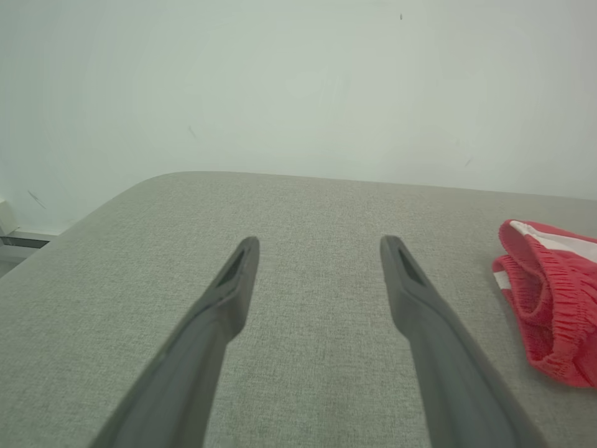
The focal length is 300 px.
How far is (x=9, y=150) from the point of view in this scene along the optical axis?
0.733 meters

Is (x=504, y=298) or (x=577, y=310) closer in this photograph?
(x=577, y=310)

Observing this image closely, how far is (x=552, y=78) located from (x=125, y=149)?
34.96 inches

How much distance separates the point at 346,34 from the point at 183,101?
1.138ft

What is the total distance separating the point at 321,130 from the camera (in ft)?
2.085

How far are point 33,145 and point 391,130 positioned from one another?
81.2 centimetres

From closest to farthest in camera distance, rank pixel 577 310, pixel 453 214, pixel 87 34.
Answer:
pixel 577 310 < pixel 453 214 < pixel 87 34

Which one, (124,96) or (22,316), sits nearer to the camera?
(22,316)

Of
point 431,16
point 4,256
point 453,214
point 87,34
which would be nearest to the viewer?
point 453,214

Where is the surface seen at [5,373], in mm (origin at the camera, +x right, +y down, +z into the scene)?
(-202, 103, 203)

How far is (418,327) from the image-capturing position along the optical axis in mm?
76

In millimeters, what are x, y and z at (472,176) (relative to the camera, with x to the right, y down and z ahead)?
(378, -104, 640)

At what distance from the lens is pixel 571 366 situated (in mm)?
177

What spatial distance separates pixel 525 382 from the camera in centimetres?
18.9

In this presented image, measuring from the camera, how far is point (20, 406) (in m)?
0.183

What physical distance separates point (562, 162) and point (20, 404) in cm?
87.9

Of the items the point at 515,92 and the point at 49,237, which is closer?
the point at 515,92

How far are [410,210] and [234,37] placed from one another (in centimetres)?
46.5

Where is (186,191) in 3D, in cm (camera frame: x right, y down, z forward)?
(-16.0, -4.6, 44.4)

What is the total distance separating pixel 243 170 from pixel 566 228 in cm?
58.6

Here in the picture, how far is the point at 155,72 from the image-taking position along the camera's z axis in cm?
62.0

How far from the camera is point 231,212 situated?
0.375 metres

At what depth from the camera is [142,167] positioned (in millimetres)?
718
